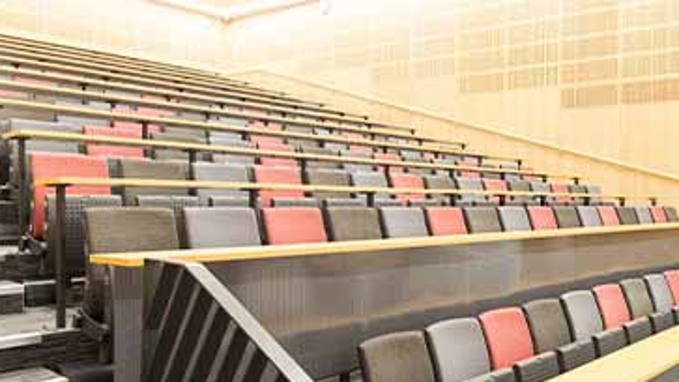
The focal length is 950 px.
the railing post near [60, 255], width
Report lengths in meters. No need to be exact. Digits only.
0.04
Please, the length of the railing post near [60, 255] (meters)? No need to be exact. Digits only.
0.67
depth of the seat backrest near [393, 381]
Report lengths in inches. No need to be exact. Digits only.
166
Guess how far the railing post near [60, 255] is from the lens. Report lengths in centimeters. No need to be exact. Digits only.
445
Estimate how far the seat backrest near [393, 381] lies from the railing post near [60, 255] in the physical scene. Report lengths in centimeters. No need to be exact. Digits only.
166
